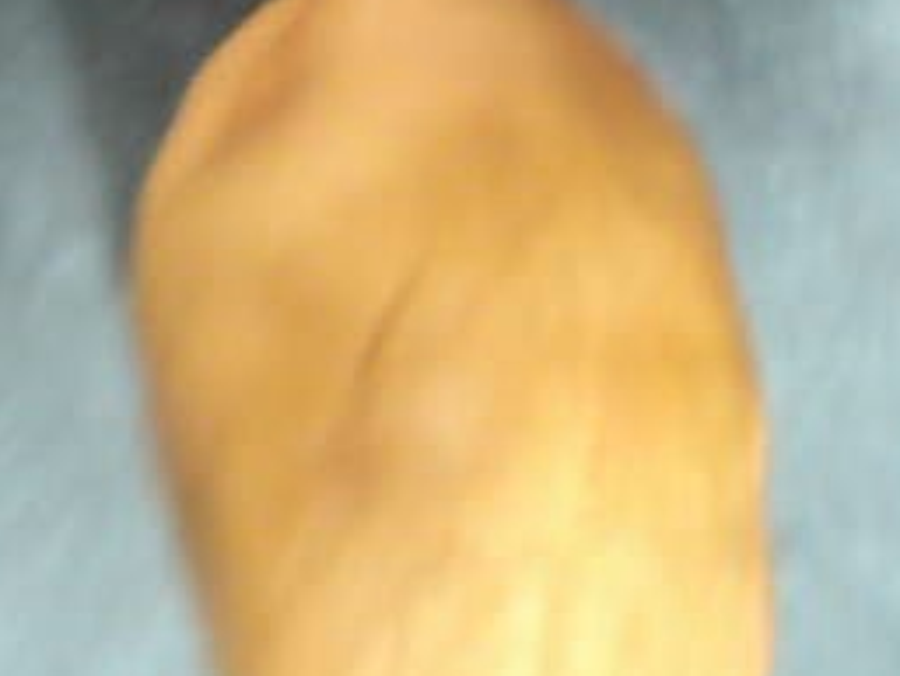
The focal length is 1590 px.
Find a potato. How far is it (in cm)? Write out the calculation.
Location: (453, 352)
Edge pixels: (175, 514), (757, 391)
Size in pixels = √((757 - 175)² + (514 - 391)²) = 595 px
Real size ≈ 5.2 cm
Depth = focal length × real size / size in pixels = 1590 × 5.2 / 595 = 13.9 cm
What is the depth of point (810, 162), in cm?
19.0
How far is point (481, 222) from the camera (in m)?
0.128
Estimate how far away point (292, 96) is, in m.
0.136
